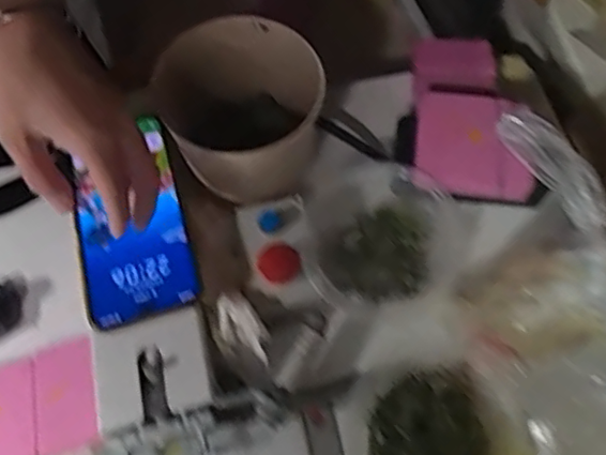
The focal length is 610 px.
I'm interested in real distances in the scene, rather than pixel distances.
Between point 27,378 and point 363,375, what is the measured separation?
0.765 feet

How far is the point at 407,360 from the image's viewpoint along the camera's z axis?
1.475 feet

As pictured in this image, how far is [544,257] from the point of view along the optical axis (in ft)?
1.292

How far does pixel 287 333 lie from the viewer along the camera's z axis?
0.446 metres

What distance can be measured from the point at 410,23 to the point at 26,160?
501 mm

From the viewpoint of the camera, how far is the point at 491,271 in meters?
0.443

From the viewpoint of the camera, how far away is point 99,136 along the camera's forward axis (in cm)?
34.1

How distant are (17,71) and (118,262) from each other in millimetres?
161

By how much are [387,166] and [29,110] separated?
0.909ft

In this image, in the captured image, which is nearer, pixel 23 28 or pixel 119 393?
pixel 23 28

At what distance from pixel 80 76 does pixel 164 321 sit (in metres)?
0.177

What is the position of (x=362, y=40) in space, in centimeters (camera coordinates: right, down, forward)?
(7.3, -23.0, 72.4)

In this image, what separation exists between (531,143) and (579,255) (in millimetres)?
79

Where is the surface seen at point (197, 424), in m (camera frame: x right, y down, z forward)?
(-0.067, 0.127, 0.429)

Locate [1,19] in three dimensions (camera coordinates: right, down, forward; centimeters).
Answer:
(-15.9, -11.1, 33.0)

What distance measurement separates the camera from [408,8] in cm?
72.3

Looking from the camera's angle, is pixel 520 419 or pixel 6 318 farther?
pixel 6 318

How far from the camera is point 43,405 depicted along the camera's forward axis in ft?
1.469

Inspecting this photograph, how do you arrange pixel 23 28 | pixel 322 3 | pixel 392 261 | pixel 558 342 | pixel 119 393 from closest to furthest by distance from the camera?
pixel 23 28, pixel 558 342, pixel 119 393, pixel 392 261, pixel 322 3

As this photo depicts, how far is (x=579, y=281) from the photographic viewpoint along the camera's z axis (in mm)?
365

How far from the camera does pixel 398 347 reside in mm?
457

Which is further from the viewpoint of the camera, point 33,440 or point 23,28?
point 33,440

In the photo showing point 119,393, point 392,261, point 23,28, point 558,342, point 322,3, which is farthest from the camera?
point 322,3
